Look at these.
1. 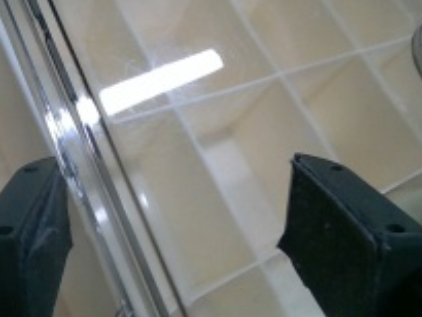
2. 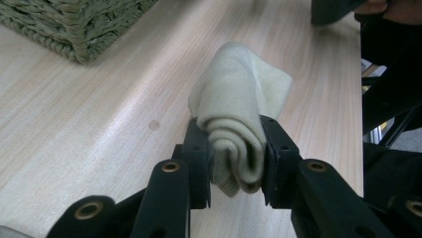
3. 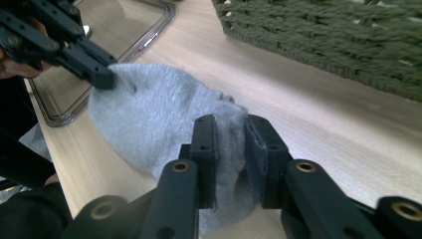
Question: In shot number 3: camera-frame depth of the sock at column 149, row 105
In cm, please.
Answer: 15.3

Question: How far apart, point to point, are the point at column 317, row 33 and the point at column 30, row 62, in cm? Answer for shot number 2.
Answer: 24.8

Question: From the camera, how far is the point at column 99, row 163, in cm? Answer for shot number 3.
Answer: 18.5

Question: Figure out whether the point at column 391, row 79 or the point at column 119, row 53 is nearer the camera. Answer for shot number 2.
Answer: point at column 119, row 53

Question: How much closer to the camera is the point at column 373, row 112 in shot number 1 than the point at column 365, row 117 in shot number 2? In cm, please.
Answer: 14.9

